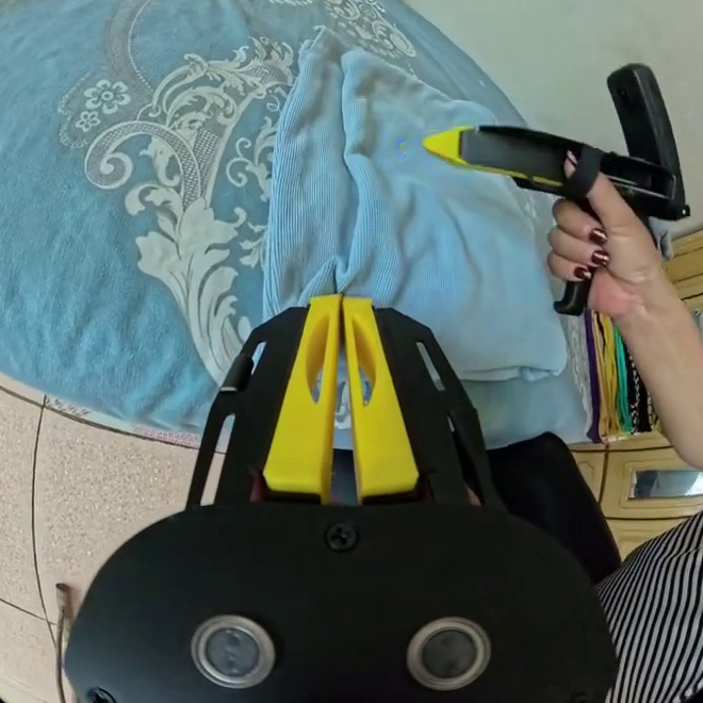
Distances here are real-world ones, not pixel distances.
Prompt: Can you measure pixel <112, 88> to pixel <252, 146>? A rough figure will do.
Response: Roughly 6 inches in a straight line.

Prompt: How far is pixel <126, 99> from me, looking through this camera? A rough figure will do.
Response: 5 inches, roughly.

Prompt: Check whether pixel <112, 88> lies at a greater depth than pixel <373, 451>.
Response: Yes.

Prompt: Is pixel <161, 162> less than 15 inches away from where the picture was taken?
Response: Yes.

